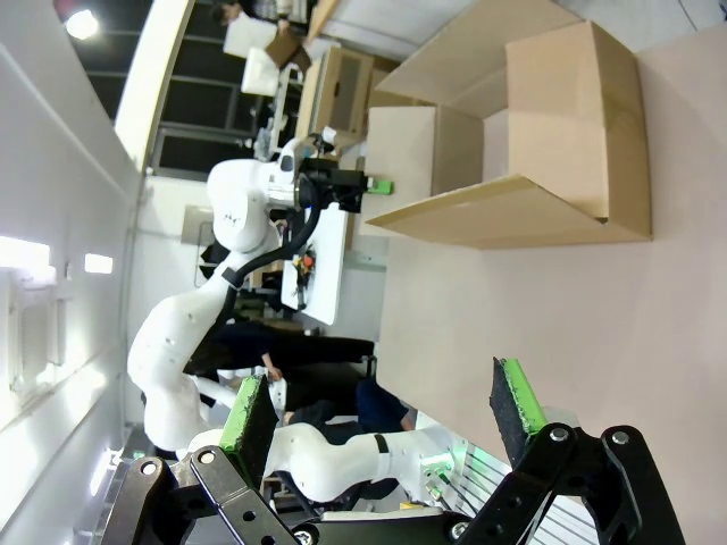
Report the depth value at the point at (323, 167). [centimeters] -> 70.7
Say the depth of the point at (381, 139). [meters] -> 0.712
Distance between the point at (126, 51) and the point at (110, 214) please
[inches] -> 74.6
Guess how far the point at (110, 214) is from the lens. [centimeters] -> 407.9
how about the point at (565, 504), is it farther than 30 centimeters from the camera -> Yep
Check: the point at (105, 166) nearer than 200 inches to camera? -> Yep
